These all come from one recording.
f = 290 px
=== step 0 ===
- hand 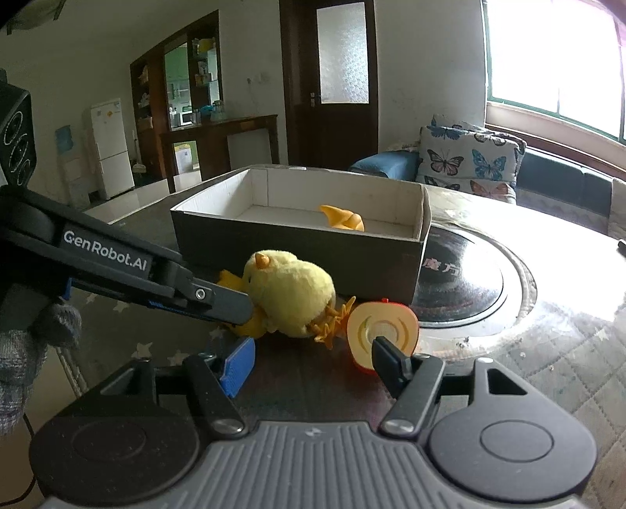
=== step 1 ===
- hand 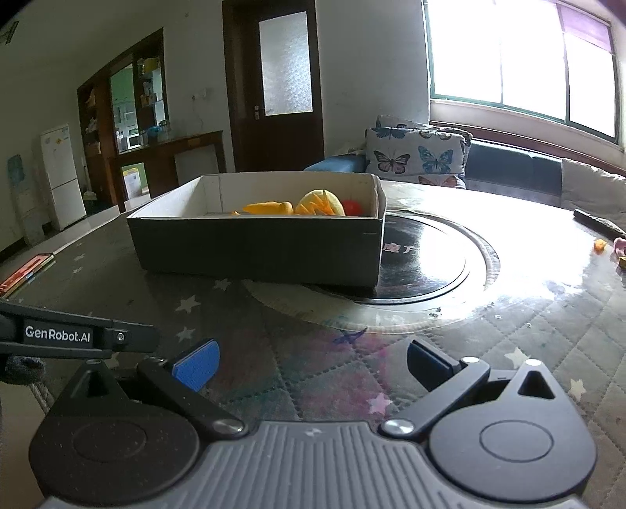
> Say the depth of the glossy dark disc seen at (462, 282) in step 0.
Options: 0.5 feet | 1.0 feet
1.0 feet
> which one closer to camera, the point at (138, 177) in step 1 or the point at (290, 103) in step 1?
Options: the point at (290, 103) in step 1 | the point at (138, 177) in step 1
the point at (290, 103) in step 1
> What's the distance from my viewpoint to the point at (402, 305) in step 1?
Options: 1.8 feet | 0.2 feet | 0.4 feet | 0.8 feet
0.8 feet
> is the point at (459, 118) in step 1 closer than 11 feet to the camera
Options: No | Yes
Yes
